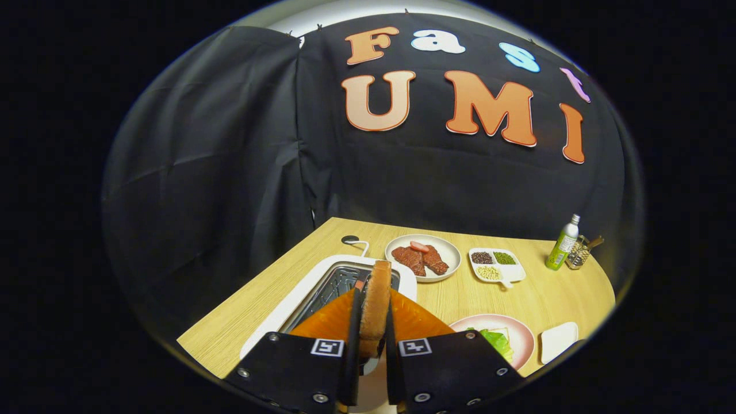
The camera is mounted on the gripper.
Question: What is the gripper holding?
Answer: The gripper is holding what looks like a slice of bread.

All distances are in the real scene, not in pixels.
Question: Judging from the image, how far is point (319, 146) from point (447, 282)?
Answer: About 82.5 centimetres.

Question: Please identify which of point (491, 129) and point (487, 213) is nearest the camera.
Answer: Point (491, 129).

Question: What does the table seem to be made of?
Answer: The table seems to be made of light wood.

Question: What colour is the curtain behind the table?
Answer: Black

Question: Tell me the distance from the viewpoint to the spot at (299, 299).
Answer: About 16.1 centimetres.

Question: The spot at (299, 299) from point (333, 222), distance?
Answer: About 56.6 centimetres.

